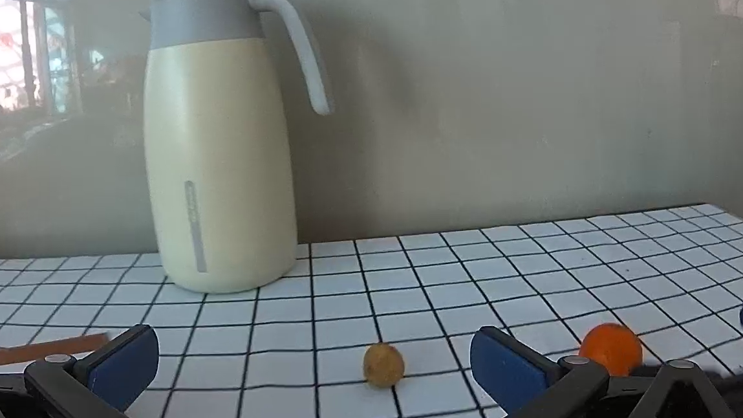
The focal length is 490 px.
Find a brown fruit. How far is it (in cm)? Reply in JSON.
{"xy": [384, 365], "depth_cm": 28.5}
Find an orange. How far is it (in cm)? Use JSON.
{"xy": [610, 347], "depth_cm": 25.2}
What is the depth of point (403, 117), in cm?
53.2
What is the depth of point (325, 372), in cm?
31.4
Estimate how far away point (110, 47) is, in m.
0.503
